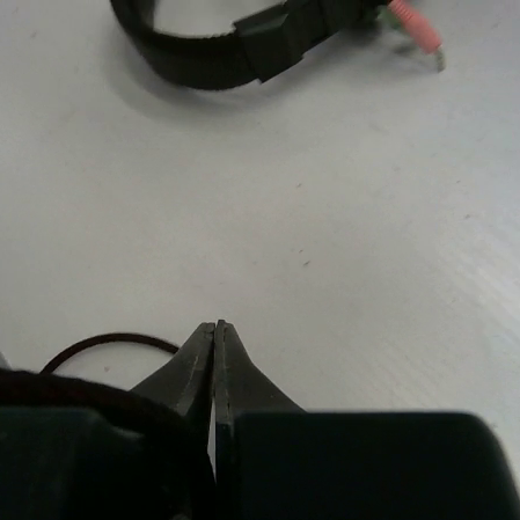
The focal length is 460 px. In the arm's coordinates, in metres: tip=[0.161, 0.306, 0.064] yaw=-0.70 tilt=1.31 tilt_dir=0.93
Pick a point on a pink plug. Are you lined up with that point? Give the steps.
Pink plug: at (415, 29)
Going straight down, the gripper lands at: (244, 369)
Offset right in the picture ≈ 0.088 m
Offset up in the picture ≈ 0.146 m
Picture right, in the arm's axes = (cos(yaw), sin(yaw)) = (cos(-0.70), sin(-0.70)) = (0.765, -0.644)
Picture up, in the arm's axes = (-sin(yaw), cos(yaw)) = (0.644, 0.765)
Move = offset right · picture right + offset up · picture up = 0.088 · (0.765, -0.644) + 0.146 · (0.644, 0.765) = (0.161, 0.055) m
Target = tip + move = (0.161, 0.306) + (0.161, 0.055) = (0.322, 0.361) m
Distance to move = √(0.161² + 0.055²) = 0.170 m
Lined up (within 0.02 m)? 0.170 ≥ 0.02, so no
